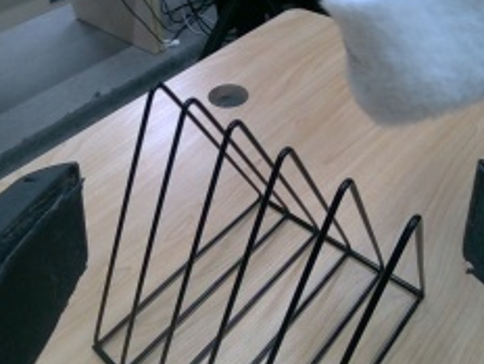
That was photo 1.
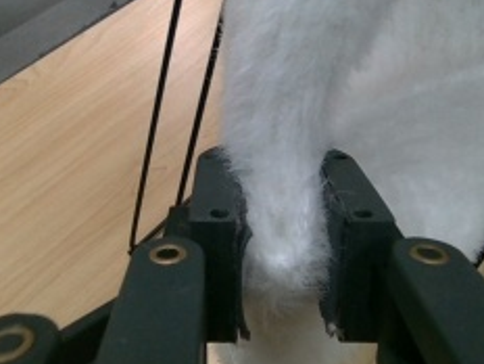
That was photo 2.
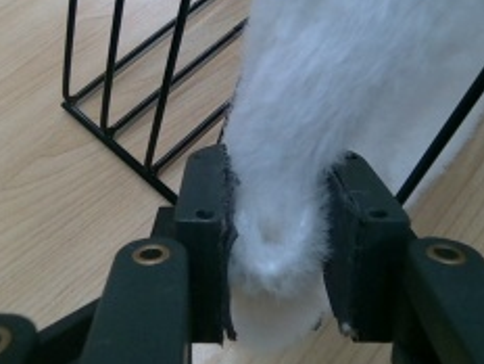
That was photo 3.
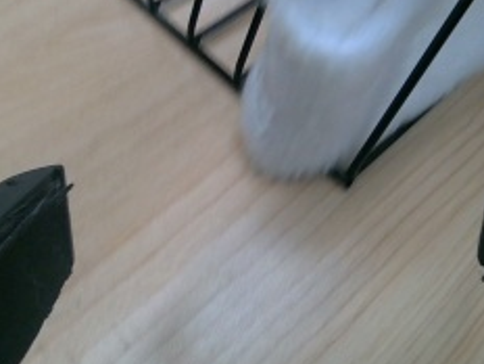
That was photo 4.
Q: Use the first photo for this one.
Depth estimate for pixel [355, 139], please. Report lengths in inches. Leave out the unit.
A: 19.0
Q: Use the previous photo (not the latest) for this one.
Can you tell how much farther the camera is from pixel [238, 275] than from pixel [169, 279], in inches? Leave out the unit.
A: 1.1
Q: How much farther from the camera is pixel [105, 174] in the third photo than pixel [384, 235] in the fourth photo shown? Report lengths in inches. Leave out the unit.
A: 1.6
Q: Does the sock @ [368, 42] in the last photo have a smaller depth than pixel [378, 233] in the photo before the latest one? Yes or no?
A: no
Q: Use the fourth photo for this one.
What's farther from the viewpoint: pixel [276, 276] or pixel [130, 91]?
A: pixel [130, 91]
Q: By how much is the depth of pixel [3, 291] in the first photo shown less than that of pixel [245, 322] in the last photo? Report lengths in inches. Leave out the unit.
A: 3.6
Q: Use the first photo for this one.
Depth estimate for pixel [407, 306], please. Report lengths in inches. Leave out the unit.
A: 13.6
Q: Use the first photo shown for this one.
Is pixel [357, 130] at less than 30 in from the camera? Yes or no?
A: yes
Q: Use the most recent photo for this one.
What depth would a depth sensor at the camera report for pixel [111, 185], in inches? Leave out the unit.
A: 7.1
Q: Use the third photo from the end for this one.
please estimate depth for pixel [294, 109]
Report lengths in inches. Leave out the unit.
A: 3.4
